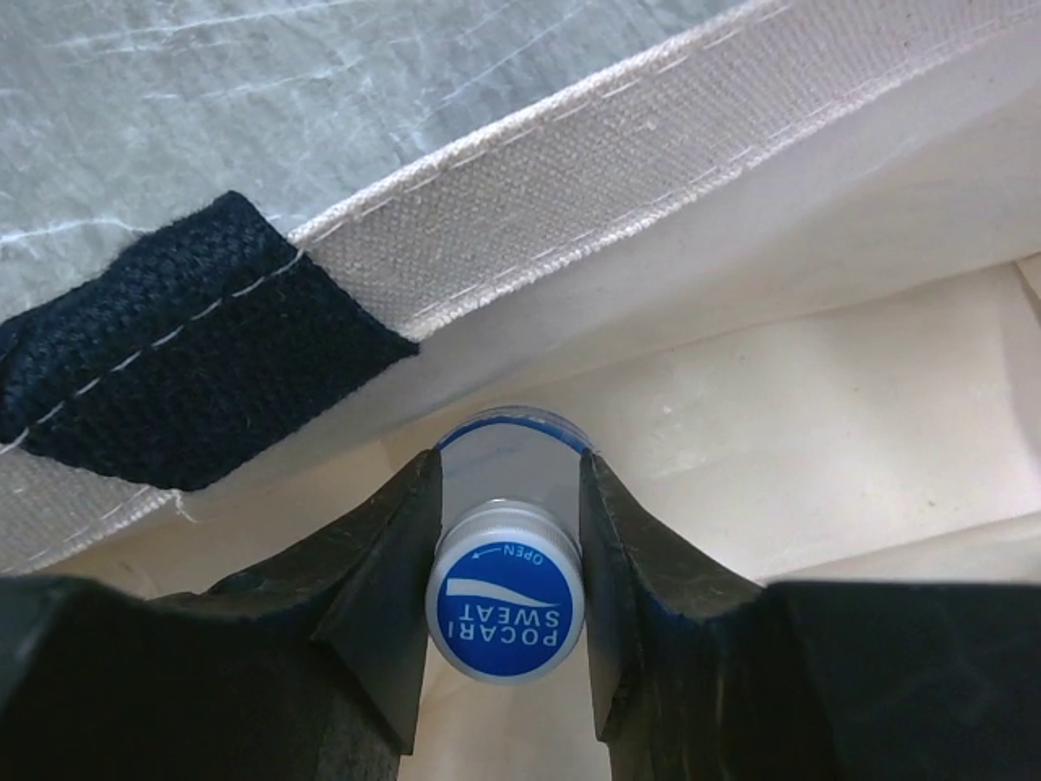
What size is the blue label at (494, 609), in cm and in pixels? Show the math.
True size ≈ 2.3 cm
Edge pixels: (438, 609), (571, 609)
Apparent size = 571 − 438 = 133 px
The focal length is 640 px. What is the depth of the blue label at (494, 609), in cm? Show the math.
Distance = focal length × true size / apparent size = 640 × 2.3 / 133 = 11.1 cm
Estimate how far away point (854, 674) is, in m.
0.031
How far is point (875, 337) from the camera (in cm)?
30.3
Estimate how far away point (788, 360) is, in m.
0.308
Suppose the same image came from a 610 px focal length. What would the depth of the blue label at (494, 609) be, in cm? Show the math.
Distance = focal length × true size / apparent size = 610 × 2.3 / 133 = 10.5 cm
